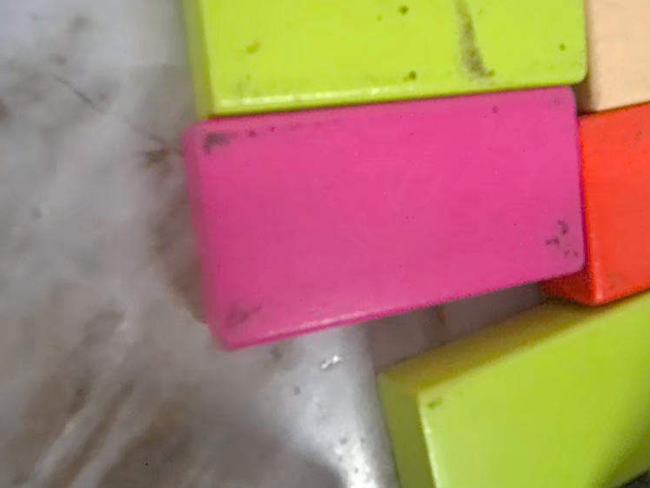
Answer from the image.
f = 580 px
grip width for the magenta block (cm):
2.8
